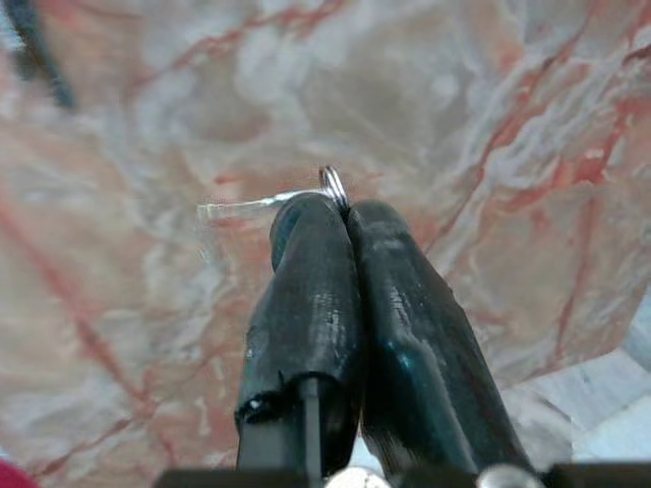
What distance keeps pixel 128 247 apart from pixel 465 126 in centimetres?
32.4

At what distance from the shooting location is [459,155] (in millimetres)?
392

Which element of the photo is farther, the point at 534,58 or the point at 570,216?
the point at 570,216

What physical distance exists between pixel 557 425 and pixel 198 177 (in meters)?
0.97

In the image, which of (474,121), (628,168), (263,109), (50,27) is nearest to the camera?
(50,27)

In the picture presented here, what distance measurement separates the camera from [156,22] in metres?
0.27

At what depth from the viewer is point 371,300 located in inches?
2.44

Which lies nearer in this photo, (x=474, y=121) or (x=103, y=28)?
(x=103, y=28)

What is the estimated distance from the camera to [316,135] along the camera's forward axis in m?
0.34

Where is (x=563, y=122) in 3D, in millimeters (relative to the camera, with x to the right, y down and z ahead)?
(246, -115, 407)

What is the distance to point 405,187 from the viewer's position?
0.39 metres

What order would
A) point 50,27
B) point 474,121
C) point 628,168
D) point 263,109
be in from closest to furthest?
point 50,27 → point 263,109 → point 474,121 → point 628,168

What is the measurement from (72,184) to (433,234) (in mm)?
337

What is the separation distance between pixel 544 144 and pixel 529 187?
0.05 meters

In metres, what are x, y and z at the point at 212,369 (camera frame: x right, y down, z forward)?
(-0.121, 0.149, 0.450)

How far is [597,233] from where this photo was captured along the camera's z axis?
51.0cm

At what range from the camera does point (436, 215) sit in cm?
42.1

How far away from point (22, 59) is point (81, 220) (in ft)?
0.40

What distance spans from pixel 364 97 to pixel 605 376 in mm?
1010

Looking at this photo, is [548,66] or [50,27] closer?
[50,27]

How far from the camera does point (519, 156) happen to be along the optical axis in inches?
16.22

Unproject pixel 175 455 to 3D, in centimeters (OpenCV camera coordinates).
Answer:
(-18.5, 28.1, 51.2)

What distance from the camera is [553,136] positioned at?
412mm
